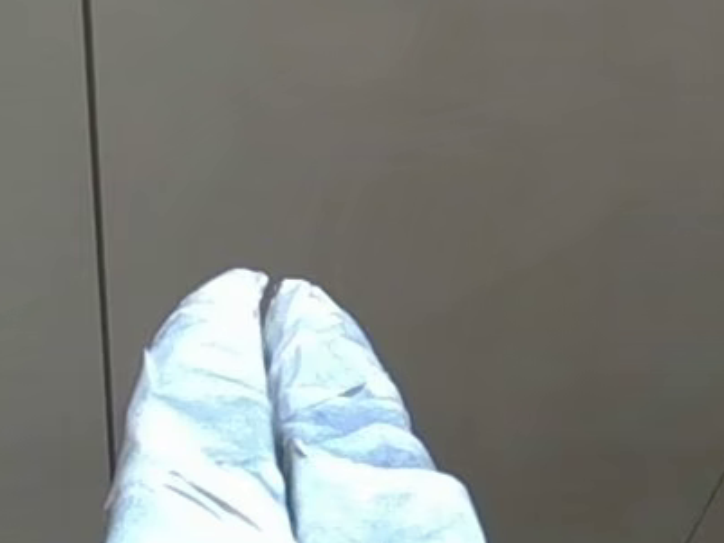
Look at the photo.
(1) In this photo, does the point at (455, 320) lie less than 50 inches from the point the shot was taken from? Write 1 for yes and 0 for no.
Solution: 1
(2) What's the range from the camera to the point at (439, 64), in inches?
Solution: That's 26.0 inches.
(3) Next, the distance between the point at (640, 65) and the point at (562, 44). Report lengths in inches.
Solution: Approximately 1.8 inches.
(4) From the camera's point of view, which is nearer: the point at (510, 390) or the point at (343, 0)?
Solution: The point at (343, 0), it seems.
